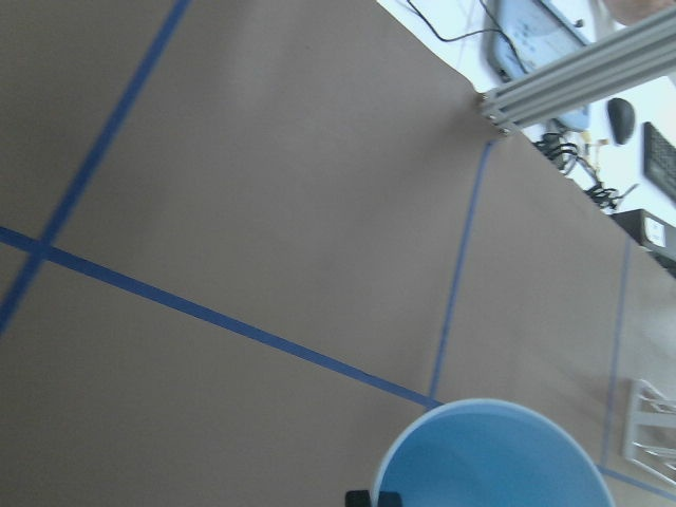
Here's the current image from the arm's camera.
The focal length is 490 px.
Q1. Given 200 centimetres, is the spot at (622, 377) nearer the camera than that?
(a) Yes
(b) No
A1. (a)

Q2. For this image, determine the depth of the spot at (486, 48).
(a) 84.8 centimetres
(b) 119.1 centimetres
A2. (a)

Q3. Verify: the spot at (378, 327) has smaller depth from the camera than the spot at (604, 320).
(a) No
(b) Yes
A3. (b)

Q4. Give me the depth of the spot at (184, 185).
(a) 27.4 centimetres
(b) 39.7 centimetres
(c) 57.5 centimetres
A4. (b)

